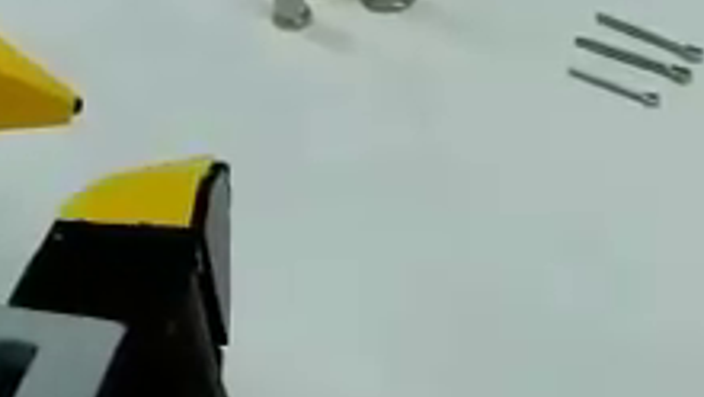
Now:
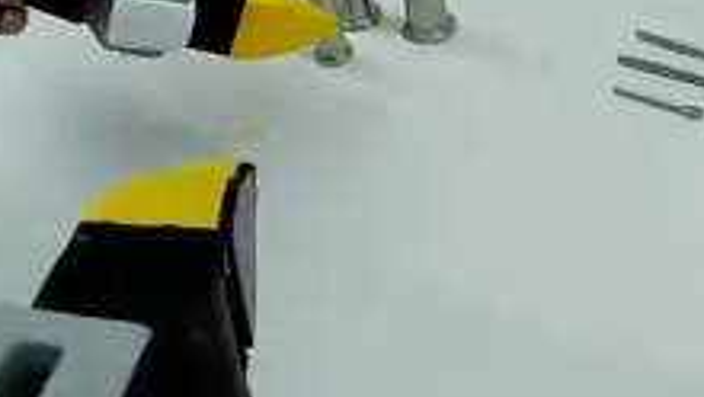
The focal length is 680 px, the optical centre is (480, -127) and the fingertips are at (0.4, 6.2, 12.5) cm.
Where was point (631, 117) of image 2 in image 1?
[587, 99]
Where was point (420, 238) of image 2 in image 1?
[372, 206]
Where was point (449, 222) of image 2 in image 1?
[401, 192]
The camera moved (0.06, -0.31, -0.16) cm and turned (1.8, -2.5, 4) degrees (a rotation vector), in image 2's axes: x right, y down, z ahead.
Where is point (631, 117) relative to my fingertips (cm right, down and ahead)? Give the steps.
In image 1: (587, 99)
Lens distortion: too large to triangulate
Estimated depth ≈ 25.0 cm
Right of the camera ≈ 5.9 cm
Down from the camera ≈ 9.6 cm
Offset = (right, down, depth) − fingertips = (5.9, 9.6, 25.0) − (0.4, 6.2, 12.5) = (5.5, 3.4, 12.5) cm
Would the fingertips close on that exact spot? no
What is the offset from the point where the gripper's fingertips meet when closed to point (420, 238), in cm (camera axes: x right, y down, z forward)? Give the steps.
In image 1: (372, 206)
Lens distortion: too large to triangulate
Estimated depth ≈ 20.2 cm
Right of the camera ≈ -2.0 cm
Down from the camera ≈ 12.1 cm
Offset = (right, down, depth) − fingertips = (-2.0, 12.1, 20.2) − (0.4, 6.2, 12.5) = (-2.4, 5.9, 7.7) cm
Would the fingertips close on that exact spot? no
